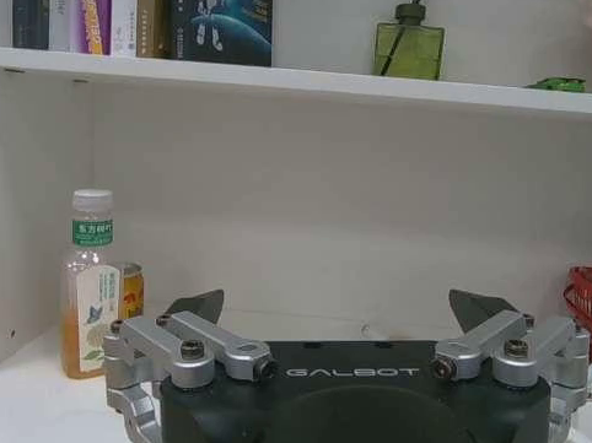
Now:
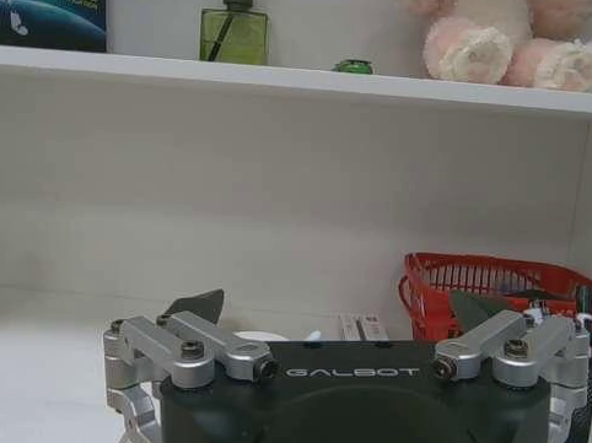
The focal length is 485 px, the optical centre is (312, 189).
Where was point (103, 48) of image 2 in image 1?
[269, 61]
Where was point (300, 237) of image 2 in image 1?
[457, 251]
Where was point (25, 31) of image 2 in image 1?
[220, 47]
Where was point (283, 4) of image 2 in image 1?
[449, 17]
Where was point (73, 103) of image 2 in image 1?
[231, 117]
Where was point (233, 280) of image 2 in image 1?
[388, 294]
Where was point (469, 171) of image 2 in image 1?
out of view
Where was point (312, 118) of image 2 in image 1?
[475, 132]
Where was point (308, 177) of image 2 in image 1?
[469, 191]
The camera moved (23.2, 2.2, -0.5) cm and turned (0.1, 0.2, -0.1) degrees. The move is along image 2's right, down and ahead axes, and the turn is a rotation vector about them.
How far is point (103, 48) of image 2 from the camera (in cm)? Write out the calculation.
Same point in image 1: (269, 61)
Lens distortion: small
With the camera's turn undone = (269, 61) rotated by (-0.1, -0.2, 0.1) degrees = (268, 62)
Shift in x = 268 − 103 = 165 px
Pixels from centre = 268 − 312 = -44 px
Depth = (focal length × move right − pixels from centre × move ahead) ÷ shift = (485 × 23.2 − (-44) × (-0.5)) ÷ 165 = (11252 − 22) ÷ 165 = 11230 ÷ 165 = 68.1 cm
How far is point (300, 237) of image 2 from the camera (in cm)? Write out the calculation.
Same point in image 1: (457, 251)
Lens distortion: small
With the camera's turn undone = (457, 251) rotated by (-0.1, -0.2, 0.1) degrees = (455, 252)
Shift in x = 455 − 300 = 155 px
Pixels from centre = 455 − 312 = 143 px
Depth = (focal length × move right − pixels from centre × move ahead) ÷ shift = (485 × 23.2 − 143 × (-0.5)) ÷ 155 = (11252 − (-71.5)) ÷ 155 = 11323.5 ÷ 155 = 73.1 cm
